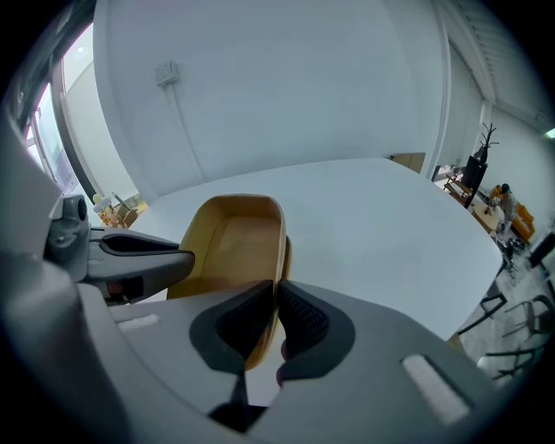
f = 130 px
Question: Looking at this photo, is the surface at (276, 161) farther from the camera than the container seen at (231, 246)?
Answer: yes

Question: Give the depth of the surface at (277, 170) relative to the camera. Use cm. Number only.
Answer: 48.8

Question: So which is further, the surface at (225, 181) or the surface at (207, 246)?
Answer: surface at (225, 181)

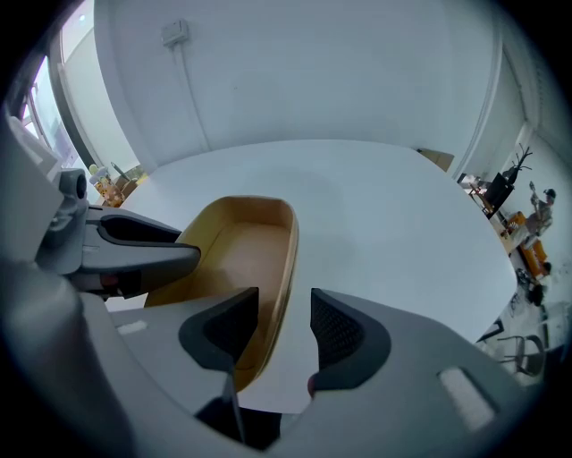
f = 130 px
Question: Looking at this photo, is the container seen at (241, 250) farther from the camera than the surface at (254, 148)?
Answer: no

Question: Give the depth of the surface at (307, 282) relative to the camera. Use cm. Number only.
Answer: 15.3

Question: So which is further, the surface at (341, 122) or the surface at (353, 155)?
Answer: surface at (341, 122)

